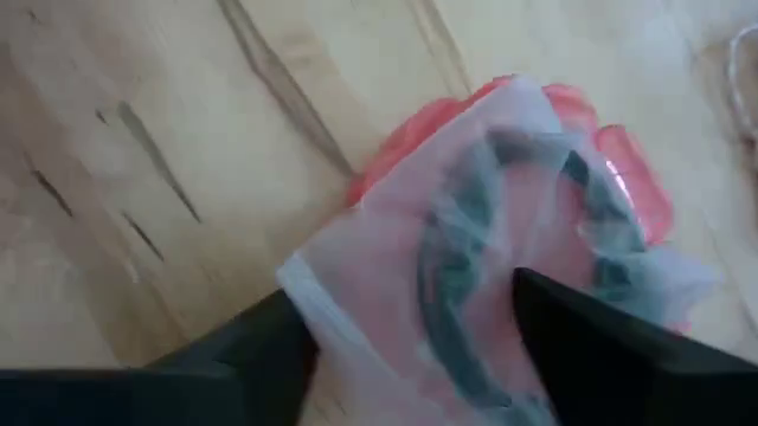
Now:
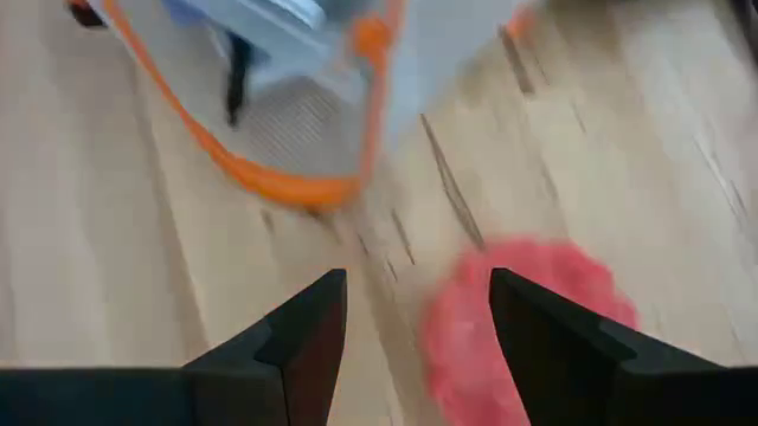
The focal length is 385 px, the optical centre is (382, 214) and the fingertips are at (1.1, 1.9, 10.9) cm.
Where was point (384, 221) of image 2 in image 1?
[110, 139]
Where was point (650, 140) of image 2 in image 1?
out of view
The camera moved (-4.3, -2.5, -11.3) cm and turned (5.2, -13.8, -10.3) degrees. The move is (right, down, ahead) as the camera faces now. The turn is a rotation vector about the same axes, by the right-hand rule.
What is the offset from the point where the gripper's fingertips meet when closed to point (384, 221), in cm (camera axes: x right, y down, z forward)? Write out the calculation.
In image 1: (110, 139)
Lens distortion: small
Corrected for the turn = (110, 139) rotated by (-5.2, 13.8, 10.3) degrees = (245, 148)
Parallax in x = 245 - 384 = -139 px
Pixels from centre = 245 - 382 = -137 px
Depth = (focal length * move right - pixels from centre * move ahead) / parallax = (385 * (-4.3) - (-137) * (-11.3)) / (-139) = (-1655.5 - 1548.1) / (-139) = -3203.6 / (-139) = 23.0 cm
Right of the camera = (x - centre x) * depth / focal length = (384 - 382) * 23.0 / 385 = 0.1 cm
Down from the camera = (y - centre y) * depth / focal length = (221 - 214) * 23.0 / 385 = 0.4 cm
Offset = (right, down, depth) - fingertips = (0.1, 0.4, 23.0) - (1.1, 1.9, 10.9) = (-1.0, -1.5, 12.1) cm
Would the fingertips close on that exact spot? no
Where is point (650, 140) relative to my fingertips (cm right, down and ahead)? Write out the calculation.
In image 1: out of view, so can't triangulate
Depth by eye: about 26.3 cm
Right of the camera: about 18.6 cm
Down from the camera: about -5.2 cm
Offset = (right, down, depth) - fingertips = (18.6, -5.2, 26.3) - (1.1, 1.9, 10.9) = (17.5, -7.1, 15.4) cm
Would the fingertips close on that exact spot? no
